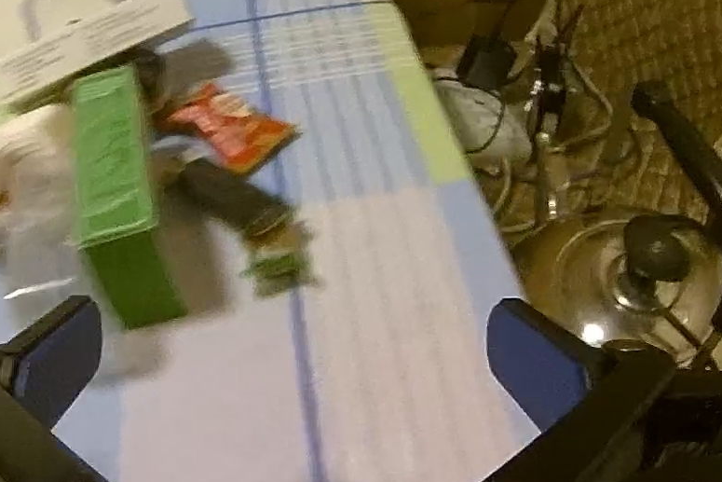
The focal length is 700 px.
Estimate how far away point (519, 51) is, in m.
0.887
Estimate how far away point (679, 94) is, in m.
0.708
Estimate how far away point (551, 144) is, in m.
0.569
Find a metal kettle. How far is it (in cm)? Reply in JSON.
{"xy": [670, 283], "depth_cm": 40.8}
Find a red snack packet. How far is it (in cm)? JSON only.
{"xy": [246, 136], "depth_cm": 36.5}
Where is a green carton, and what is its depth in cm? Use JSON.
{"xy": [111, 161], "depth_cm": 28.6}
